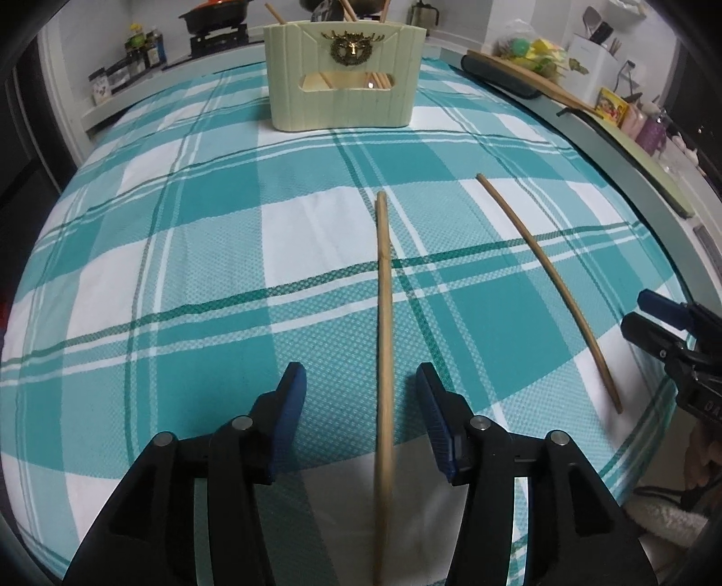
Input: Estimate depth: the cream utensil holder seen at (345,77).
A) 0.367 m
B) 0.207 m
Output: B
Input: In this picture, how far from the camera is the teal checked tablecloth seen at (181,280)?
A) 0.295 m
B) 0.150 m
Output: B
Input: depth from camera for the surface at (541,175)
A) 1.137 m
B) 0.249 m
C) 0.532 m
Output: B
Input: More than 0.24 m between the camera and the surface at (446,66)?
A) No
B) Yes
Output: B
